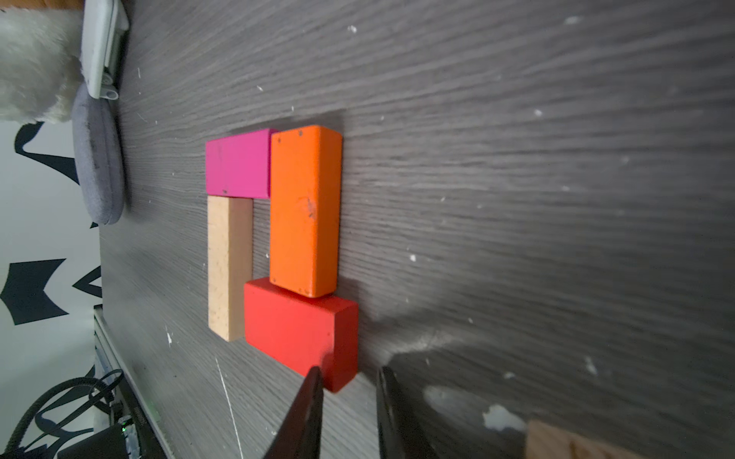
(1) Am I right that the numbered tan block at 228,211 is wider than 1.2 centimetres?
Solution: Yep
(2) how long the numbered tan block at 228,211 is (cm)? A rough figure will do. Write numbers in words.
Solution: Seven centimetres
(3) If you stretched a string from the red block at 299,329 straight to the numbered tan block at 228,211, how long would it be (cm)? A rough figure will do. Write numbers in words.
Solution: Seven centimetres
